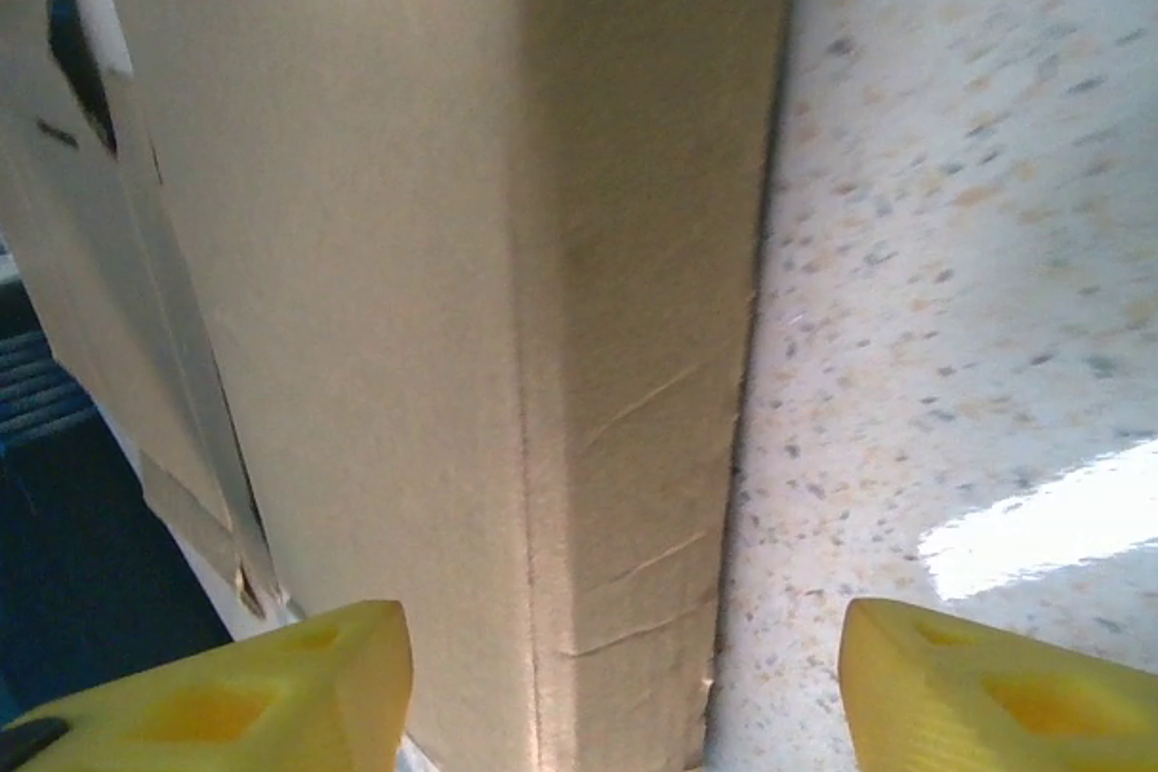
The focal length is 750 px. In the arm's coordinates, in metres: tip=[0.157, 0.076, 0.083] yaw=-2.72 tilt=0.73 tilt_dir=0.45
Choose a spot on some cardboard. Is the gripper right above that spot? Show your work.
Cardboard: at (460, 128)
Where the gripper would land: (885, 404)
Offset right in the picture: about -0.048 m
Offset up in the picture: about 0.053 m
Picture right, in the arm's axes = (cos(yaw), sin(yaw)) = (cos(-2.72), sin(-2.72)) = (-0.912, -0.409)
Picture up, in the arm's axes = (-sin(yaw), cos(yaw)) = (0.409, -0.912)
Move = offset right * picture right + offset up * picture up = -0.048 * (-0.912, -0.409) + 0.053 * (0.409, -0.912) = (0.065, -0.029) m
Target = tip + move = (0.157, 0.076) + (0.065, -0.029) = (0.222, 0.047) m
Distance to move = sqrt(0.065^2 + (-0.029)^2) = 0.071 m
Lined up (within 0.02 m)? 0.071 >= 0.02, so no
